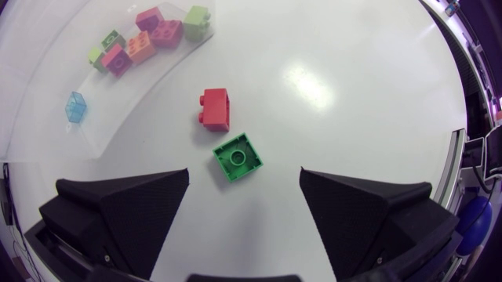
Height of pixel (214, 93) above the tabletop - 1.2 in
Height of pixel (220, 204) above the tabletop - 0.0 in
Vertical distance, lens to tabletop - 6.7 in
